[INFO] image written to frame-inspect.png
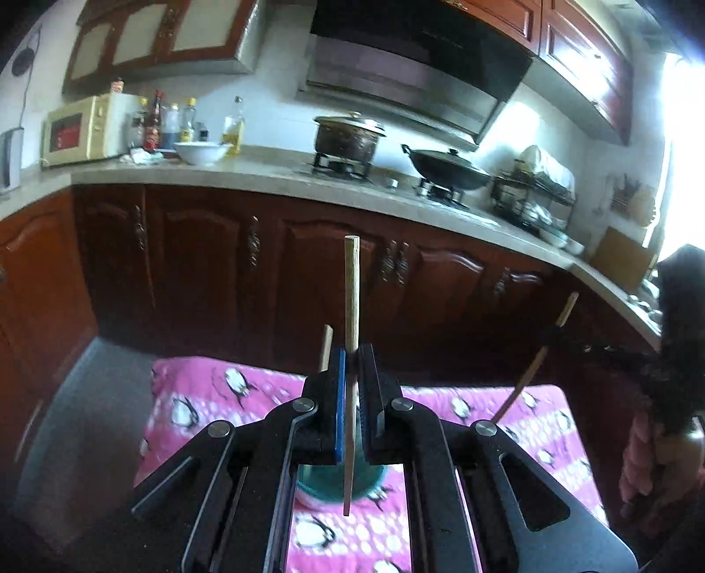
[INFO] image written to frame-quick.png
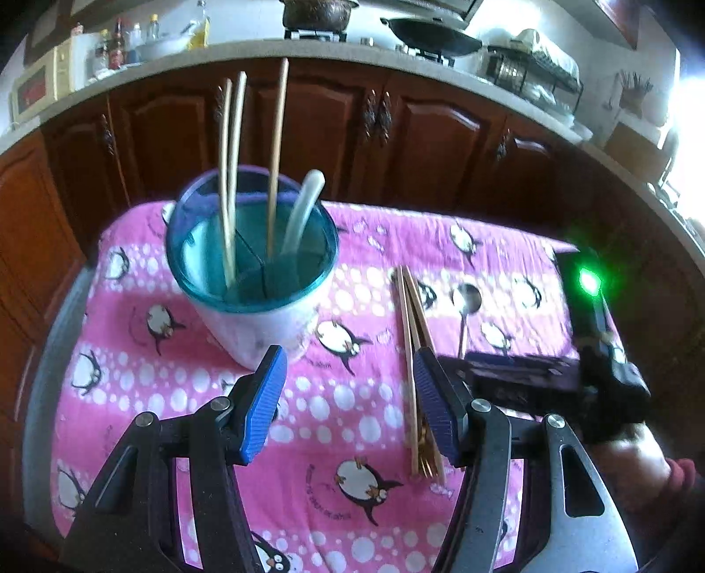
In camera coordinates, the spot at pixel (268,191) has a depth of 20.0 centimeters.
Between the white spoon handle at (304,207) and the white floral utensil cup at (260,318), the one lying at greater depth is the white spoon handle.
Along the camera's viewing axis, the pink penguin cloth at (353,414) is 21.7 centimeters out.
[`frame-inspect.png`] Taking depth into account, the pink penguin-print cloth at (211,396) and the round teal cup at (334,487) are 22.7 centimeters apart.
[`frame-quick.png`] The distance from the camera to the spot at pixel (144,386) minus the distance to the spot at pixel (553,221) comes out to -66.7 centimeters.
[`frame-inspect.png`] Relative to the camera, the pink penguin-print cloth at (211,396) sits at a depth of 35.1 centimeters.
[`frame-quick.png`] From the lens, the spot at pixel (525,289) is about 34.6 centimeters away.
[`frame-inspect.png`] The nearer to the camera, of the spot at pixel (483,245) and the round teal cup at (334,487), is the round teal cup at (334,487).
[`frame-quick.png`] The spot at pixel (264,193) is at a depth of 20.8 centimeters.
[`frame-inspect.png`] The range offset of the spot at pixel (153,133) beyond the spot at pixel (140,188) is 13.0 centimeters.
